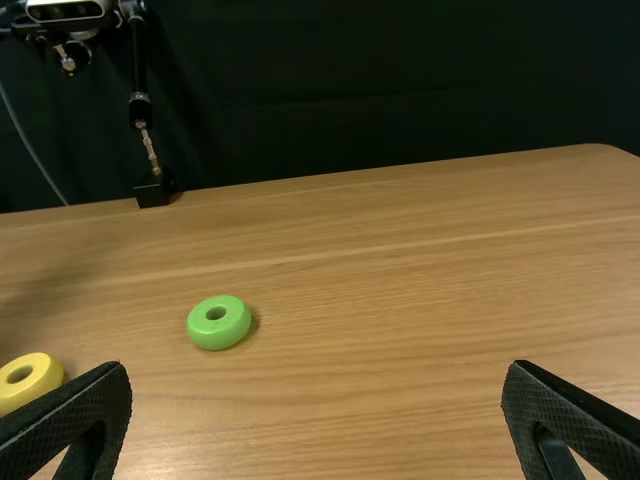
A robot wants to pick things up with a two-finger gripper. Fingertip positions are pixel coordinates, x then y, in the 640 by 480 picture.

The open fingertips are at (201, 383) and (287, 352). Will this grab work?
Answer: No

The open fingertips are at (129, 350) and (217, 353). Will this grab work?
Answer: No

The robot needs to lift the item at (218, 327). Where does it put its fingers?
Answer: [[177, 343], [262, 313]]

